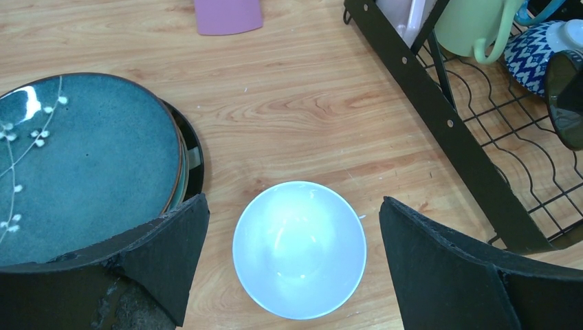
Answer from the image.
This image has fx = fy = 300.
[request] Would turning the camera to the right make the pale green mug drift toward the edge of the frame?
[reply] No
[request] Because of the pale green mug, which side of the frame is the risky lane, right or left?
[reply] Right
